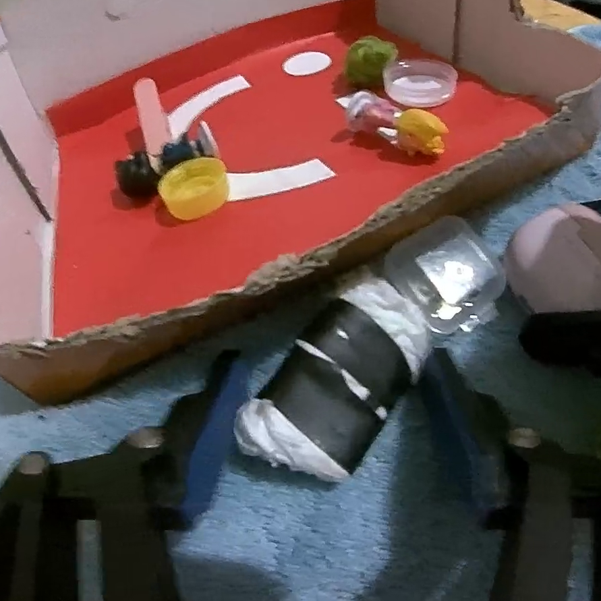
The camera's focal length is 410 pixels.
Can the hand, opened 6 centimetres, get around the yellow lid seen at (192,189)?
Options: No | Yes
Yes
